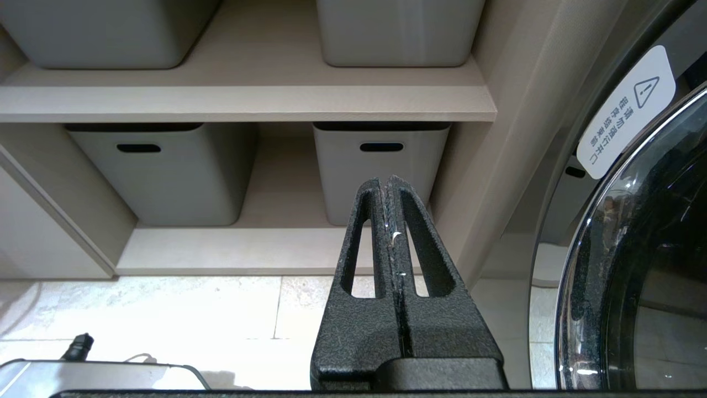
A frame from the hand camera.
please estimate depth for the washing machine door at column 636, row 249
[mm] 277 mm
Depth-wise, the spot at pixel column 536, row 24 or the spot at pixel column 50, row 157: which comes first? the spot at pixel column 536, row 24
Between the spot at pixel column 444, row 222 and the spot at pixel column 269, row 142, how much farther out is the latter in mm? 279 mm
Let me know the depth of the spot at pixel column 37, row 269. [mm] 725 mm
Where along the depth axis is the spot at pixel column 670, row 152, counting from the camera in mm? 232 mm
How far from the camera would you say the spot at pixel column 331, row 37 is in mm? 515 mm
